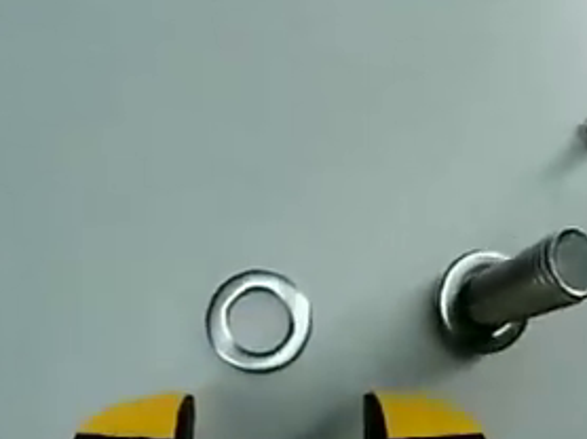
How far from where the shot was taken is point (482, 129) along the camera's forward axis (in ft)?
0.60

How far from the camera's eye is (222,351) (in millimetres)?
148

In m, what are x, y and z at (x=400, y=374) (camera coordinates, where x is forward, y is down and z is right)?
(0.148, 0.055, 0.038)

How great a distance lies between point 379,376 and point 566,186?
0.12 meters

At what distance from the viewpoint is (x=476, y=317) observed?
0.14 meters

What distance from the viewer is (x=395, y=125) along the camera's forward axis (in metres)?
0.18

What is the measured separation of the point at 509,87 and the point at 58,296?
8.68 inches

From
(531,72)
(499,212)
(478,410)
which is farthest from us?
(531,72)

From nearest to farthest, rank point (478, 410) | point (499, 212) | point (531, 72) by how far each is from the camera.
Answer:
1. point (478, 410)
2. point (499, 212)
3. point (531, 72)

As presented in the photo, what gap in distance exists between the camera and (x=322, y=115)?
18.2cm

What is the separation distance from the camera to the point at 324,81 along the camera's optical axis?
0.19 metres

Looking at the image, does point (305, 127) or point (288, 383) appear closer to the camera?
point (288, 383)

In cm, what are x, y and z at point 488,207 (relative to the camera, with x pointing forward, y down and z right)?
(17.1, -0.4, 8.0)

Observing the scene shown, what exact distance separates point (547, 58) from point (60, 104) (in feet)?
0.82

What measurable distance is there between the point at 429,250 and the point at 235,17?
139 millimetres

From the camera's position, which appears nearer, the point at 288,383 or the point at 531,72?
the point at 288,383

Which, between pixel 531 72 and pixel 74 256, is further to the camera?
pixel 531 72

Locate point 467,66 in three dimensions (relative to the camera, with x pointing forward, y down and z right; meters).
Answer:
(0.196, -0.073, 0.085)

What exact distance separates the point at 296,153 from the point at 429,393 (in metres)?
0.10

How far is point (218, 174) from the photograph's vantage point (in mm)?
171

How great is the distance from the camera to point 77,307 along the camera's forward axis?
15.0cm

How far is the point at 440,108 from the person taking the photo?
7.33 inches

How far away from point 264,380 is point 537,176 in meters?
0.14
